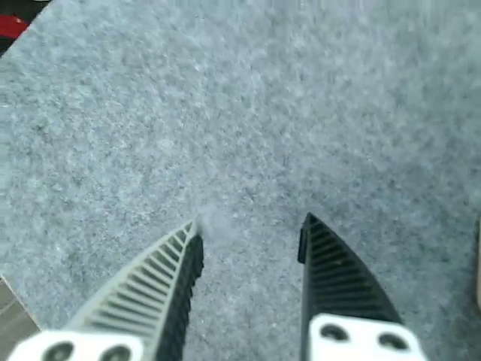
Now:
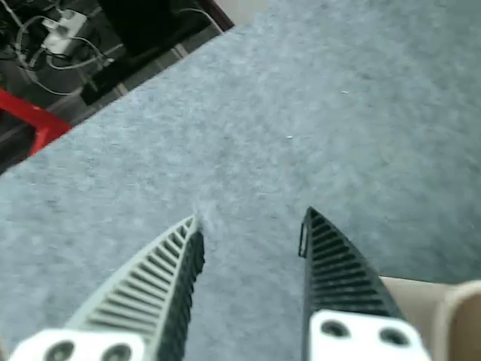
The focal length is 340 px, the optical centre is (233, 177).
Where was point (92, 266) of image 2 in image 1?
[116, 211]
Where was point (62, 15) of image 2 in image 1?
out of view
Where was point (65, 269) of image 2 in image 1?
[82, 218]
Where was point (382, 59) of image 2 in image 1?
out of view
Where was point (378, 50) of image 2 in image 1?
out of view
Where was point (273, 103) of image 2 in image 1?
out of view
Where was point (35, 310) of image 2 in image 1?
[58, 271]
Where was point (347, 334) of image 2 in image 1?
on the gripper
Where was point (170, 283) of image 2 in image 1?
on the gripper
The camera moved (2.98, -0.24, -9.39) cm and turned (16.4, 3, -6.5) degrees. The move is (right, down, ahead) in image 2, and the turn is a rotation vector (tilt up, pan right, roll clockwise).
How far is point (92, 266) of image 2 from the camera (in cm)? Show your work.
Match in image 1: (116, 211)
Lens distortion: small
Corrected for the turn = (116, 211) rotated by (-16.4, -3, 6.5) degrees = (78, 300)
Disparity in y = 300 − 266 = 34 px
Pixels from centre = 300 − 177 = 123 px
Depth = (focal length × move down − pixels from centre × move ahead) / disparity = (340 × (-0.24) − 123 × (-9.39)) / 34 = (-81.6 − (-1154.97)) / 34 = 1073.37 / 34 = 31.6 cm
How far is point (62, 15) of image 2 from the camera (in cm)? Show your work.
Match in image 1: out of view, so can't triangulate
Depth ≈ 142.0 cm
